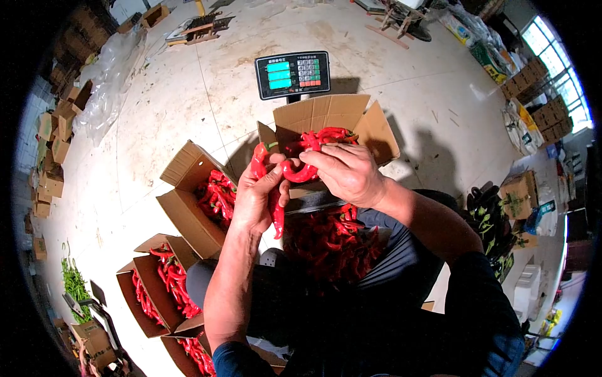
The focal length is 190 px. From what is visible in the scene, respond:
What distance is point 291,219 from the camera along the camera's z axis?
0.756 m

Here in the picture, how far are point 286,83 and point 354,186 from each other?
47.1 cm

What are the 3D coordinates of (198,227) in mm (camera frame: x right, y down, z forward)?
(-338, 117, 530)

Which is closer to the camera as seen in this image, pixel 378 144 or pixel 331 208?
pixel 378 144

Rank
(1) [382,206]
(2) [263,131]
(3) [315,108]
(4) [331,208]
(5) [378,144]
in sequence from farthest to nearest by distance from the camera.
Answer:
(4) [331,208]
(5) [378,144]
(3) [315,108]
(2) [263,131]
(1) [382,206]

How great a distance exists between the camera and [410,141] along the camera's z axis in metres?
0.854

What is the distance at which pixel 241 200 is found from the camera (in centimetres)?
28.1

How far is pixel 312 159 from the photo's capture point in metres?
0.250

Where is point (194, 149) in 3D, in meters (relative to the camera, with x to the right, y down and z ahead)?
(-0.374, -0.136, 0.556)

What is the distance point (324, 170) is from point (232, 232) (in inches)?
6.98

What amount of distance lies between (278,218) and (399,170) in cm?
72.1

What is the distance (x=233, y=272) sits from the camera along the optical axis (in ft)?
0.934

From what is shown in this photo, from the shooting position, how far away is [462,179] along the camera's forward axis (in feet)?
2.763

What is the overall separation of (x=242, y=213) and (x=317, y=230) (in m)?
0.436

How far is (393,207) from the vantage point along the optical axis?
28.2cm

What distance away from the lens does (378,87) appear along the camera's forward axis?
0.913 m

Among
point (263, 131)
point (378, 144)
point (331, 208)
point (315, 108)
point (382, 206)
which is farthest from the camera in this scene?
point (331, 208)

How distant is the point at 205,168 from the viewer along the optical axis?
681 millimetres

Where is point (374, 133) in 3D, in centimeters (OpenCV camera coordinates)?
(20.3, -17.1, 53.7)

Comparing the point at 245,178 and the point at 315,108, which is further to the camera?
the point at 315,108

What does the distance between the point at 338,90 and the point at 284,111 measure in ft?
1.910

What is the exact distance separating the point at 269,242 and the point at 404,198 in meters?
0.607
